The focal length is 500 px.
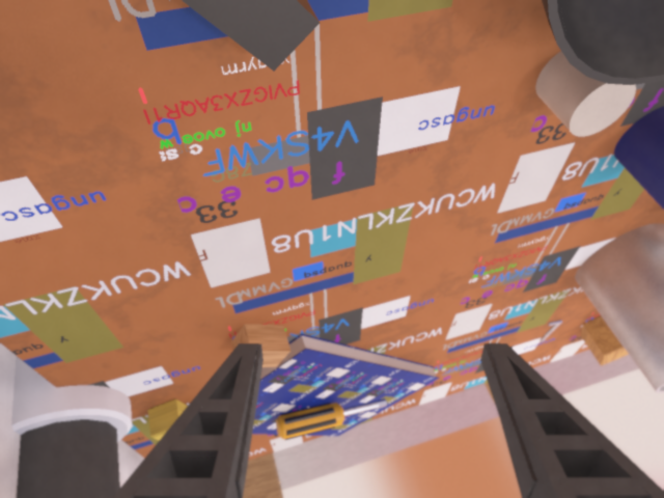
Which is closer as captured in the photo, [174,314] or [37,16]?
[37,16]

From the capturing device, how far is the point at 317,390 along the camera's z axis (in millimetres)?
453

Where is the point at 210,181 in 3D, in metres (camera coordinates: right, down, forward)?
(-0.057, -0.032, 0.233)

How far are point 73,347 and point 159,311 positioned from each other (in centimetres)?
5.8

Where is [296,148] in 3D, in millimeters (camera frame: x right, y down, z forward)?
(-17, -47, 234)

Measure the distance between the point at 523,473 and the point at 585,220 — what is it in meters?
0.335

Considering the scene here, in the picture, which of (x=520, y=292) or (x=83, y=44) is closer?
(x=83, y=44)

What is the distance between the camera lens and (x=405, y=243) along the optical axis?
1.076ft

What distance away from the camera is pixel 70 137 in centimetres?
19.3

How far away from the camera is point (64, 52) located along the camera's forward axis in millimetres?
168

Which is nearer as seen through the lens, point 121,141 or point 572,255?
point 121,141

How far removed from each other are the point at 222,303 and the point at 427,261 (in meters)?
0.147

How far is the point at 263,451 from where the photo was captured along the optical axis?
0.596 meters

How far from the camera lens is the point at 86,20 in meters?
0.162

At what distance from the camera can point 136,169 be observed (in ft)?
0.706

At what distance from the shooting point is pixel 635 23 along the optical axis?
0.663 ft

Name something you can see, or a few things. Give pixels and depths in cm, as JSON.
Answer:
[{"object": "screwdriver", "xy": [319, 418], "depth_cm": 46.9}, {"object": "cylinder", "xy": [581, 98], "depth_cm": 22.4}, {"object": "mug", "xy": [632, 295], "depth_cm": 40.5}, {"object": "cube", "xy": [164, 417], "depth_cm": 39.8}, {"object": "block", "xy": [269, 340], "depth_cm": 34.8}, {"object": "book", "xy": [334, 382], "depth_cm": 44.9}]

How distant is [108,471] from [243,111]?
267mm
